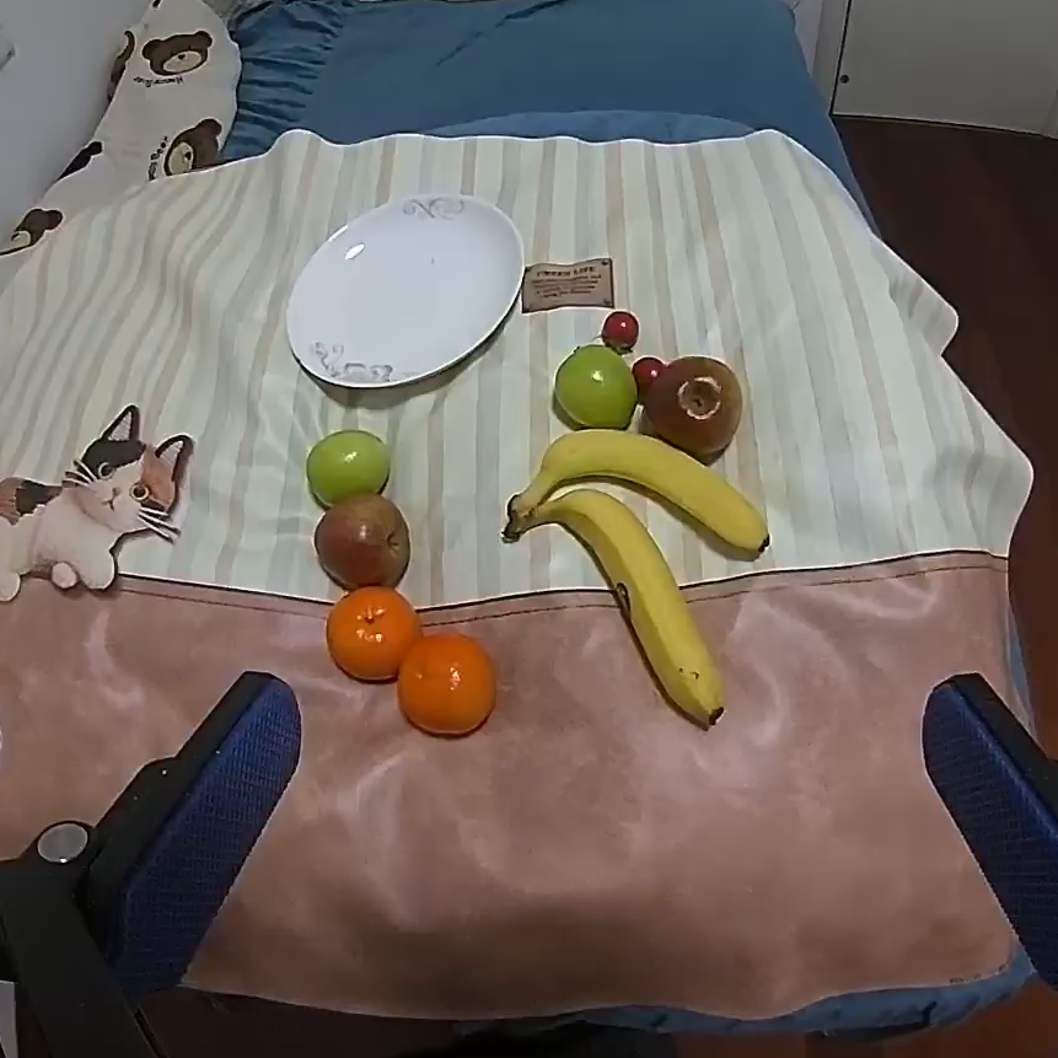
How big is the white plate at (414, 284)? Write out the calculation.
Actual span ≈ 20.9 cm
Edge pixels: (291, 347), (518, 234)
Apparent span = √((518 - 291)² + (347 - 234)²) = 254 px
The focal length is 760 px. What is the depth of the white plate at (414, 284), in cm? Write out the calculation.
Distance from the camera = focal length × actual span / apparent span = 760 × 20.9 / 254 = 62.5 cm
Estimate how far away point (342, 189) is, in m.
0.663
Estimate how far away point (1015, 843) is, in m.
0.093
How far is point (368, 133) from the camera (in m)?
1.274
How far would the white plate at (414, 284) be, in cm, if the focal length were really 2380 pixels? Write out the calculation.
Distance from the camera = focal length × actual span / apparent span = 2380 × 20.9 / 254 = 195.8 cm
